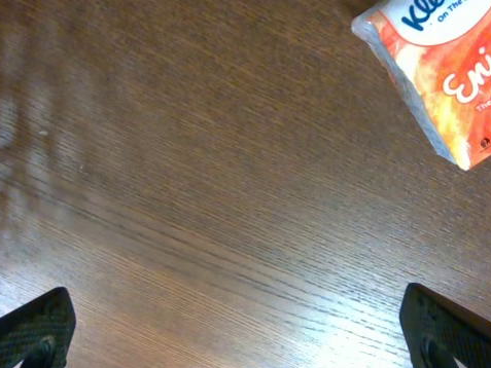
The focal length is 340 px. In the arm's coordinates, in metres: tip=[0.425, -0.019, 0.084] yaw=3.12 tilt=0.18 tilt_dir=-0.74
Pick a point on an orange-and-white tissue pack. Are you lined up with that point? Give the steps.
Orange-and-white tissue pack: pixel (470, 52)
Spot straight below the gripper: (261, 193)
Error right in the picture ≈ 0.074 m
Error up in the picture ≈ 0.070 m
Picture right, in the arm's axes = (cos(yaw), sin(yaw)) = (cos(3.12), sin(3.12)) = (-1.000, 0.022)
Picture up, in the arm's axes = (-sin(yaw), cos(yaw)) = (-0.022, -1.000)
Move = error right × picture right + error up × picture up = 0.074 × (-1.000, 0.022) + 0.070 × (-0.022, -1.000) = (-0.076, -0.068) m
Target = tip + move = (0.425, -0.019) + (-0.076, -0.068) = (0.349, -0.087) m
Length of the move = √((-0.076)² + (-0.068)²) = 0.102 m
Lined up (within 0.02 m)? 0.102 ≥ 0.02, so no
